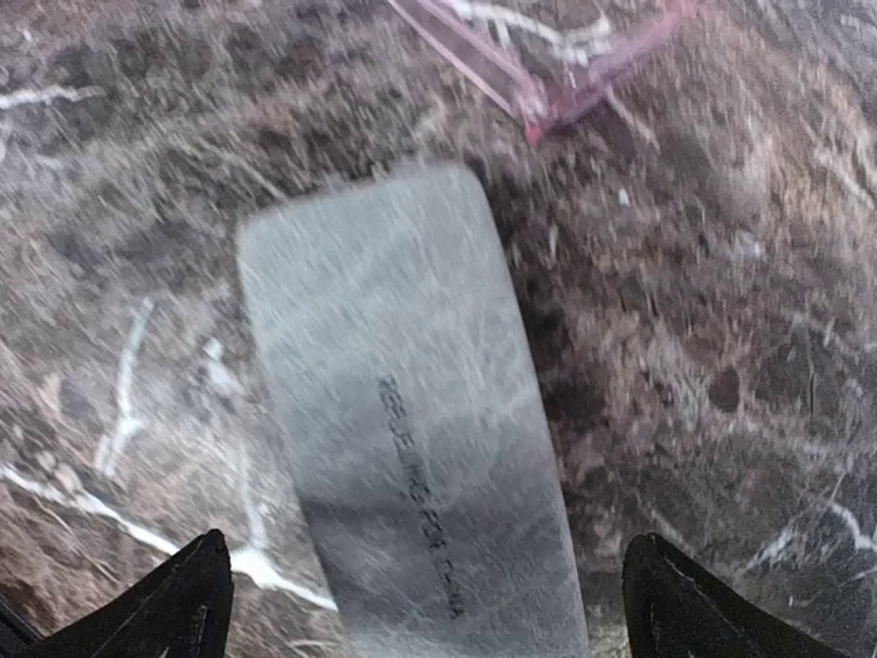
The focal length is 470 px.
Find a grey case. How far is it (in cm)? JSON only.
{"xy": [388, 328], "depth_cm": 11.1}
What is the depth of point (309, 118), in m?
0.147
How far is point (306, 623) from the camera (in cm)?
14.2
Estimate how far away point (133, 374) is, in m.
0.144
